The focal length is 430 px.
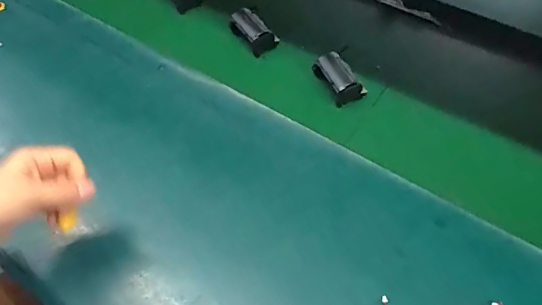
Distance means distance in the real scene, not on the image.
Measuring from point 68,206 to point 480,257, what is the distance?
1.374 ft

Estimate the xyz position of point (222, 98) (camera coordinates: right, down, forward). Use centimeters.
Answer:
(-6.7, -7.3, 58.3)

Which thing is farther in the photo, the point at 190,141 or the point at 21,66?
the point at 21,66

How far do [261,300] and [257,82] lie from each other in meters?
0.331

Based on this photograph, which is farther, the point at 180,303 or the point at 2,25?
the point at 2,25

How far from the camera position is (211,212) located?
513 mm

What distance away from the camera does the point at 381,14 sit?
0.724 m

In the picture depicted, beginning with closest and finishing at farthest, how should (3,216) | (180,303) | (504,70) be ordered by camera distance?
(3,216)
(180,303)
(504,70)

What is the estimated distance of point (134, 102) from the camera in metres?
0.587

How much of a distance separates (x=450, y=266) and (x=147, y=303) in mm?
318

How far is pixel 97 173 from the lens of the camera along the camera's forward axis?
0.538m

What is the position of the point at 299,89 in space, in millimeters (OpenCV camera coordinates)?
(38, -91, 627)

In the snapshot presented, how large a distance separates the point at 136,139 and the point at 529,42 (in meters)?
0.596

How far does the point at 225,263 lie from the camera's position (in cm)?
47.3

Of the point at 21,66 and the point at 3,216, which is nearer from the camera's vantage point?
the point at 3,216

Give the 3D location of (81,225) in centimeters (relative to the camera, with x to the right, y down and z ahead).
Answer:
(-23.2, 8.9, 49.9)

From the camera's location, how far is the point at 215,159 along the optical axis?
0.553m

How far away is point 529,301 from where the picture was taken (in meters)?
0.446

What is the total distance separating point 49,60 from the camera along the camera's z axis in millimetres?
628

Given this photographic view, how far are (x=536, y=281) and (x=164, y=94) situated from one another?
482 millimetres

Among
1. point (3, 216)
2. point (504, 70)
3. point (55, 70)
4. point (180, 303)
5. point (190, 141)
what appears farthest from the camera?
point (504, 70)

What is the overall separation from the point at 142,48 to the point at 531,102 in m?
0.602

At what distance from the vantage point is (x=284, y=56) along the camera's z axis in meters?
0.640
